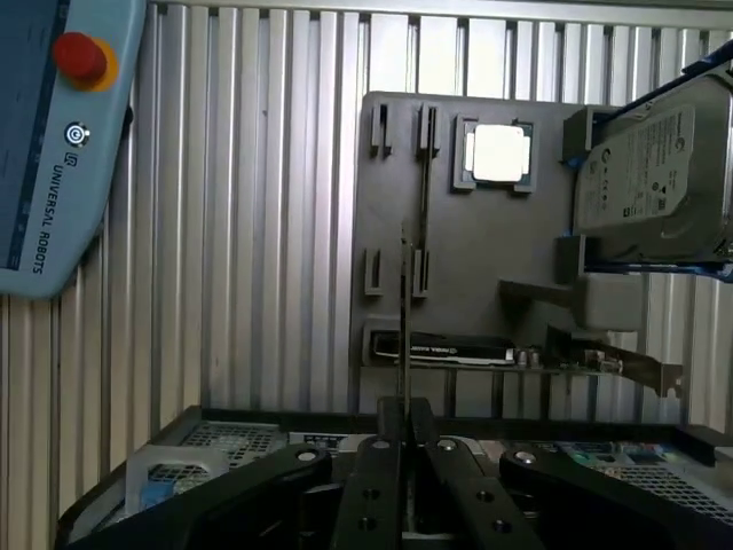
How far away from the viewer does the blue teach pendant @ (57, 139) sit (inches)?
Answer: I'd say 12.4 in.
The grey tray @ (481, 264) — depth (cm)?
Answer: Roughly 35.7 cm.
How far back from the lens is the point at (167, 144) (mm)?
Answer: The camera is 356 mm from the point at (167, 144).
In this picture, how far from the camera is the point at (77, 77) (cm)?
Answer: I'd say 30.0 cm.
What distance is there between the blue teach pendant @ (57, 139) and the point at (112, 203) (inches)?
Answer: It comes to 2.3 in.
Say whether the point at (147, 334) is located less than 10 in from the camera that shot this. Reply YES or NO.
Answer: NO.
